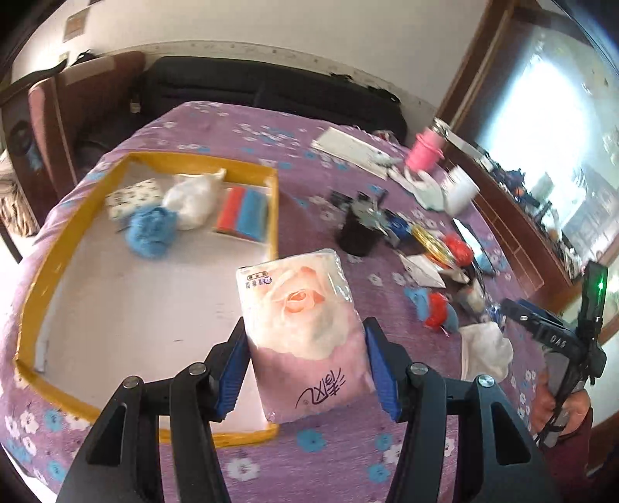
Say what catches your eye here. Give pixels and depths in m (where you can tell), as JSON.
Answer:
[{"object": "red-and-blue sponge", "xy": [244, 215], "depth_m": 0.268}, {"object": "patterned pack", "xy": [134, 197], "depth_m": 0.220}, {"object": "bench", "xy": [341, 449], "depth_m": 0.151}, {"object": "tray", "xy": [77, 217]}, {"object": "tissue pack", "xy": [306, 329], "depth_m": 0.104}, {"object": "blue puff", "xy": [151, 230], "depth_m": 0.197}]

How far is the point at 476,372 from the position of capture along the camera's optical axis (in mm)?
232

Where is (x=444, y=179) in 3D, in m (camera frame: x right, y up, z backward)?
(0.333, 0.196, -0.489)

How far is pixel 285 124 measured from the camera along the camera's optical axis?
0.568m

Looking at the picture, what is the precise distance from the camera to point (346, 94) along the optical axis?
4.199 feet

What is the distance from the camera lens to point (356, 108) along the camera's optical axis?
4.393 ft

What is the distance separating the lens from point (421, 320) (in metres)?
0.266

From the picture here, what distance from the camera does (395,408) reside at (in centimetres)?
6.4

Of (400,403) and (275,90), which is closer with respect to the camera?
(400,403)

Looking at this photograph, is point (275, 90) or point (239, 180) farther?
point (275, 90)

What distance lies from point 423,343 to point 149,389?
27.4 cm

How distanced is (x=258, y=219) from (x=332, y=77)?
5.187ft

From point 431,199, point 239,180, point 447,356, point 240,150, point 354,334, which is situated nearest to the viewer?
point 354,334

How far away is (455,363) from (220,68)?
1725mm

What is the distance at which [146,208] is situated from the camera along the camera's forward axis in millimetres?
204

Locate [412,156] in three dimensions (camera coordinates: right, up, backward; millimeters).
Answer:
(308, 308, -609)

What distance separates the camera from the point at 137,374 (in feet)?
0.455

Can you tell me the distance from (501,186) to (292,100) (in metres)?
1.311
